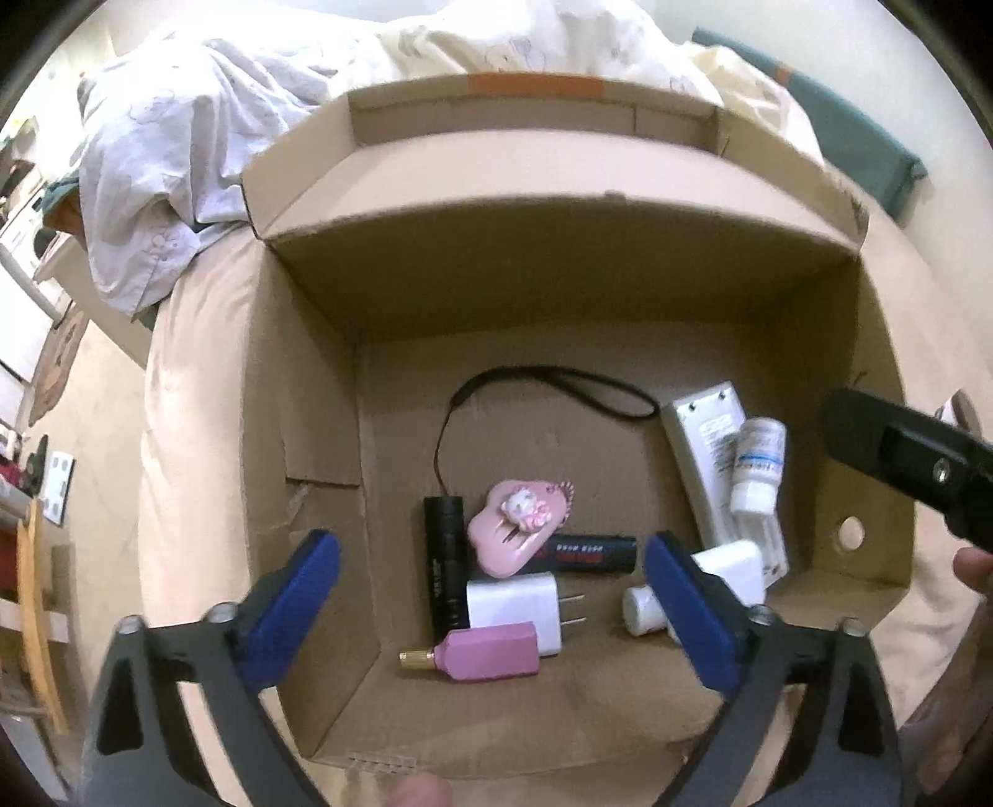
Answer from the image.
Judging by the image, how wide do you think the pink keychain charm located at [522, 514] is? 4 centimetres
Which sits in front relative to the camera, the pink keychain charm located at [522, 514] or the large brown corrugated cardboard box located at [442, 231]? the large brown corrugated cardboard box
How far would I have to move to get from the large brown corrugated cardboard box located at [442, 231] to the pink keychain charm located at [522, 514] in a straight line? 12 centimetres
